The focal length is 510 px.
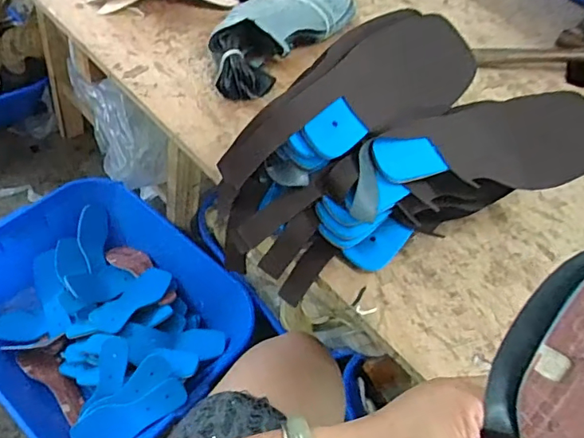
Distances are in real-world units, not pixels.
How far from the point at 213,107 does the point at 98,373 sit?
0.582m

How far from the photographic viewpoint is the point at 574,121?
0.570m

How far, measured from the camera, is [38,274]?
1135mm

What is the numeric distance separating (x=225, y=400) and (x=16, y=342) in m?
0.715

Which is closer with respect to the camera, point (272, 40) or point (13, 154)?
point (272, 40)

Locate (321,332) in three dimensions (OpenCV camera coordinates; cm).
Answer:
(5.6, 24.1, 109.0)

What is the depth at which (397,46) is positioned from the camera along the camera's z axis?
579 mm

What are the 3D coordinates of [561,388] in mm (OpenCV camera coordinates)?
(136, 88, 285)

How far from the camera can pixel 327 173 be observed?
1.661 feet

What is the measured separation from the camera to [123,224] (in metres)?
1.235

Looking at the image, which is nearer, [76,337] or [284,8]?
[284,8]

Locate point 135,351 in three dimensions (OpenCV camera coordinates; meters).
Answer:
(-0.300, 0.253, 0.928)

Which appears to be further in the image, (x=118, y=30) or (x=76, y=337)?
(x=76, y=337)

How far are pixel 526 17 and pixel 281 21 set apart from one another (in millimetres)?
452

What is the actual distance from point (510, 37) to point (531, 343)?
0.725m

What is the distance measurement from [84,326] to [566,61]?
3.183ft

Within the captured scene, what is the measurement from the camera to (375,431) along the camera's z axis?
29.5cm

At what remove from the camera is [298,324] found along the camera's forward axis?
1.085 m

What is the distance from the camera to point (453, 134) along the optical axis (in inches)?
22.82

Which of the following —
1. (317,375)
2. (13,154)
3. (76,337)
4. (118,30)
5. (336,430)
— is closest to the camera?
(336,430)

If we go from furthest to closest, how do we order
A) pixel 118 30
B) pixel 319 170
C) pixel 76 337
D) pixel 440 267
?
pixel 76 337 → pixel 118 30 → pixel 440 267 → pixel 319 170

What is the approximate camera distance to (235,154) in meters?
0.504

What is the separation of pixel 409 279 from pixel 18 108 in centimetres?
135.4
